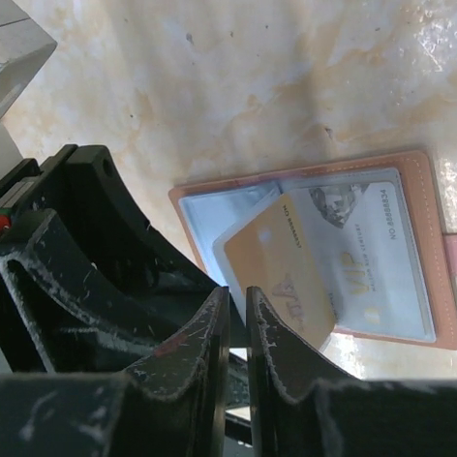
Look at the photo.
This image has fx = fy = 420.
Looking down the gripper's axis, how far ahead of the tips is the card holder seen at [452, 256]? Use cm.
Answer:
around 3.3 centimetres
